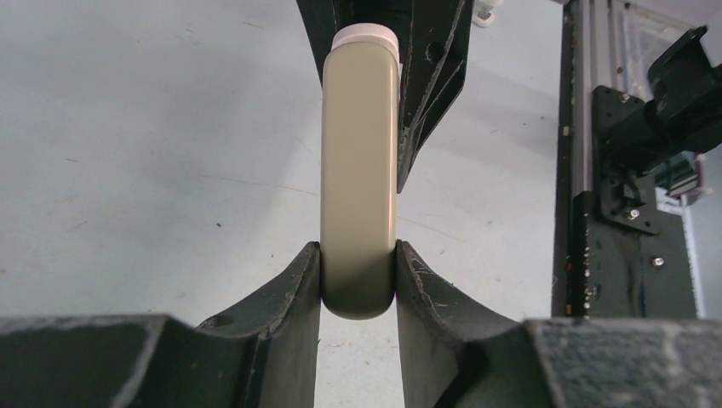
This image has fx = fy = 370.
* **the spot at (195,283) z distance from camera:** 30.3 centimetres
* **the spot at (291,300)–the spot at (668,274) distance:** 44.7 centimetres
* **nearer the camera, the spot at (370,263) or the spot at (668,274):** the spot at (370,263)
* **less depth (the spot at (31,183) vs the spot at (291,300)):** the spot at (291,300)
